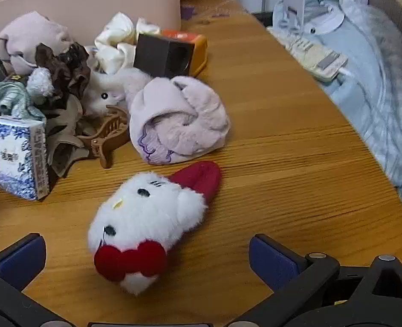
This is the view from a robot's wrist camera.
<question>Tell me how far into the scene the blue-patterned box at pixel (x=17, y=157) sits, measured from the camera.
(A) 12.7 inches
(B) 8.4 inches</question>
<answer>B</answer>
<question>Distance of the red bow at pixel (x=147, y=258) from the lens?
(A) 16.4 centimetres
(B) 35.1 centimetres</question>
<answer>A</answer>
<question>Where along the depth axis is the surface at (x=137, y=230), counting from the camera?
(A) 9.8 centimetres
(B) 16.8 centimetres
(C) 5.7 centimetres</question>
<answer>B</answer>
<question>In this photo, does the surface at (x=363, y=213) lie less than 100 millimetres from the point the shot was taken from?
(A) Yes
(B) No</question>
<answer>B</answer>
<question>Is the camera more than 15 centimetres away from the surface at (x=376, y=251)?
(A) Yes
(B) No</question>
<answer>A</answer>
